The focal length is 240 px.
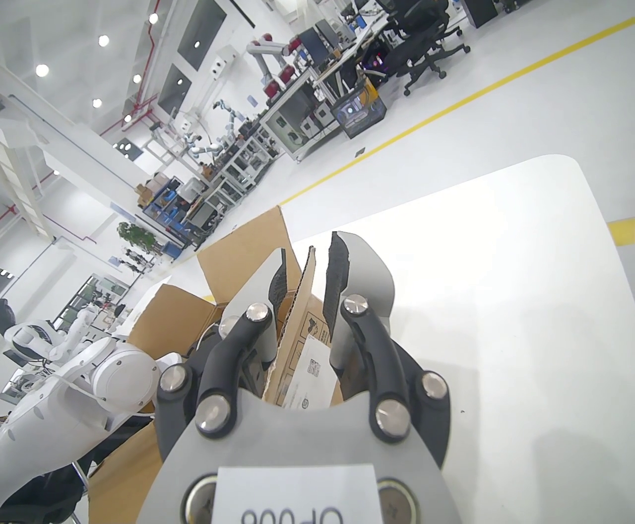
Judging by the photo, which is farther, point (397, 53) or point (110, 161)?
point (110, 161)

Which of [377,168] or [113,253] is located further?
[113,253]

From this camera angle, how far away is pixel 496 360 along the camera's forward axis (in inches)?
10.33

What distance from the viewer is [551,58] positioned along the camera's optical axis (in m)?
1.32

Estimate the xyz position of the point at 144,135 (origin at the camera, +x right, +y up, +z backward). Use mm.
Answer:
(-4673, 3359, -6422)

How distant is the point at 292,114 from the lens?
11.106 ft

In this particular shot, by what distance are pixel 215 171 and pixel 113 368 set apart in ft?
17.04

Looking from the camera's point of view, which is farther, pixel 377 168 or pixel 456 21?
pixel 456 21

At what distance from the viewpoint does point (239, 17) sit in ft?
16.70

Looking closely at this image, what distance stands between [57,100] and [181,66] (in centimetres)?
288.0

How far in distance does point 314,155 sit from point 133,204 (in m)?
3.92

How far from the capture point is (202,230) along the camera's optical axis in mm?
5040

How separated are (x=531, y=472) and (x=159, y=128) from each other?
21.302ft

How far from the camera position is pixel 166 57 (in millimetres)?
5654

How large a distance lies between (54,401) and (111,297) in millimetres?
7223

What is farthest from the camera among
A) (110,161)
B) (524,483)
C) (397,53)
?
(110,161)

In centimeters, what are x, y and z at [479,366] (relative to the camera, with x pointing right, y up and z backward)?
(19.8, -13.1, -27.1)

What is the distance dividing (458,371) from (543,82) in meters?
1.95

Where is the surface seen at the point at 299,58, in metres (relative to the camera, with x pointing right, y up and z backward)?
(-0.167, 2.734, -3.179)

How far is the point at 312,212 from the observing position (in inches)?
92.05

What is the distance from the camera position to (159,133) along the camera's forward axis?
487.8 centimetres

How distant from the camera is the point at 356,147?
2.54m

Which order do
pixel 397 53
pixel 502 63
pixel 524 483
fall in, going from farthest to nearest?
1. pixel 397 53
2. pixel 502 63
3. pixel 524 483
